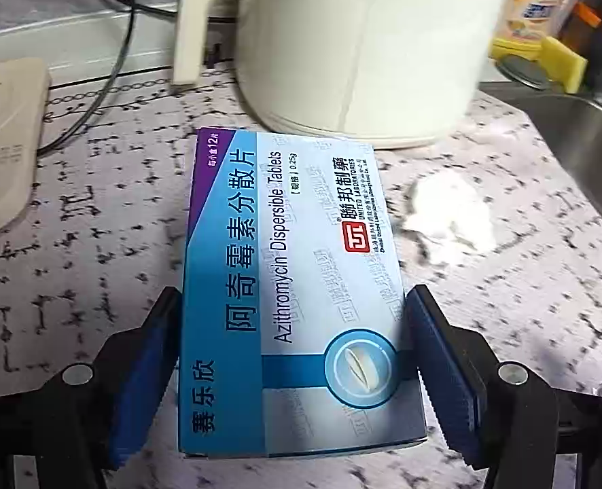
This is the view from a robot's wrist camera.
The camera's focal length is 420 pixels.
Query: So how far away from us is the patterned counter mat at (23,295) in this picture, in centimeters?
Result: 20.8 cm
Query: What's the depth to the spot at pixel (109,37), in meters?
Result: 0.371 m
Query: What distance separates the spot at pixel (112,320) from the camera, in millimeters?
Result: 212 mm
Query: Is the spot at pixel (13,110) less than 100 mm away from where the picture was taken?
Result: no
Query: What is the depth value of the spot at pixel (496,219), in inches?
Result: 11.9 in
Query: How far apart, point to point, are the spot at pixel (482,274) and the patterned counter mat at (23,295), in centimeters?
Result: 29.3 cm
